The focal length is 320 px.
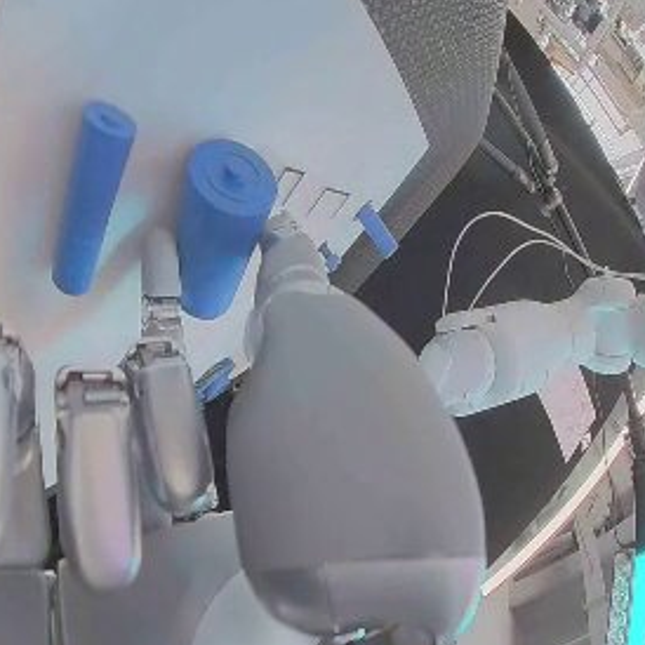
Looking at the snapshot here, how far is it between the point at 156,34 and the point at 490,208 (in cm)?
84.9

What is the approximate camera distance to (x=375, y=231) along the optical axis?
27.9 cm

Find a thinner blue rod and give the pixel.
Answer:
(92, 191)

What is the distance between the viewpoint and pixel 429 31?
0.184 metres

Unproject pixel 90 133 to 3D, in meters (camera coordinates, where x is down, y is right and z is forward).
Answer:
(-0.037, -0.051, 0.056)

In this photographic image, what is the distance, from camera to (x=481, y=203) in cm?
75.4

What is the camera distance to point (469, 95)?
13.35 inches

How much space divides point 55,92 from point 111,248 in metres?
0.059

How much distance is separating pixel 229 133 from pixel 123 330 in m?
0.099

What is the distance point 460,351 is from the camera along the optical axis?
409 millimetres

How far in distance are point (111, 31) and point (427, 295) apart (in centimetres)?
84.9

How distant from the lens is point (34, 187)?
2.46 inches

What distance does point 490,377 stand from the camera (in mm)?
413

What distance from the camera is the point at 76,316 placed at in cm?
11.1

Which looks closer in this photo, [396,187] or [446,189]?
[396,187]

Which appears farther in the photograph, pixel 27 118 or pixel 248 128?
pixel 248 128

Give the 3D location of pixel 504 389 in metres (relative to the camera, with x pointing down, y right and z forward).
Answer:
(0.071, 0.260, 0.423)
